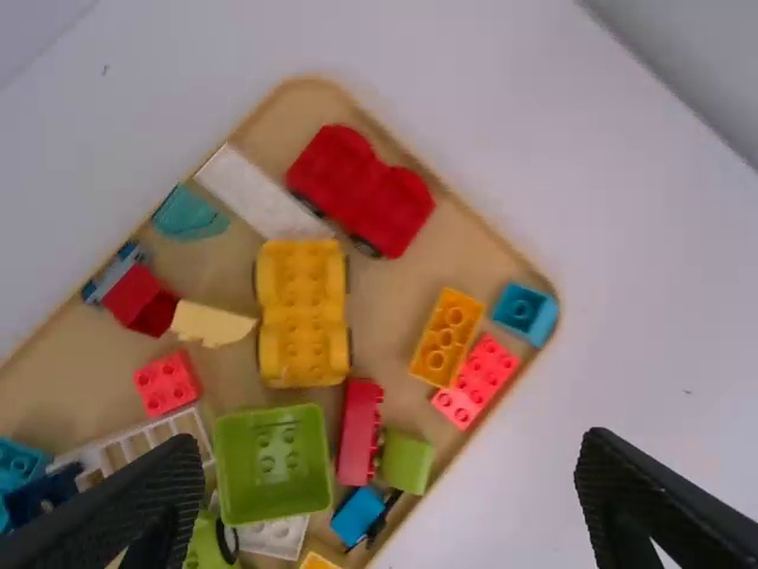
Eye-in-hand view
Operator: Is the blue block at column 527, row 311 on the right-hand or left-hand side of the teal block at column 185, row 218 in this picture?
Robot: right
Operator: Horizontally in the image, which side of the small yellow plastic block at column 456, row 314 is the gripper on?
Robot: left
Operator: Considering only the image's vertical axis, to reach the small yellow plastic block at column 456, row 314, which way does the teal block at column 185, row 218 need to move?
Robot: down
